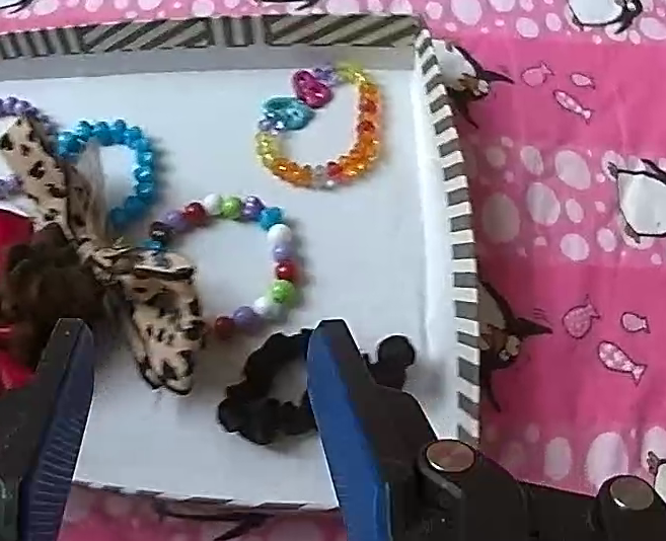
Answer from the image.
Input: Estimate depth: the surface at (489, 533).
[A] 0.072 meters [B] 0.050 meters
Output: [A] 0.072 meters
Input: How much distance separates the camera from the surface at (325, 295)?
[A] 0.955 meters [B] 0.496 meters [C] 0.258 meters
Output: [C] 0.258 meters
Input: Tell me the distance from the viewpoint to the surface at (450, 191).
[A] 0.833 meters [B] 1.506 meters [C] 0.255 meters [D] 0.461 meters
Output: [C] 0.255 meters
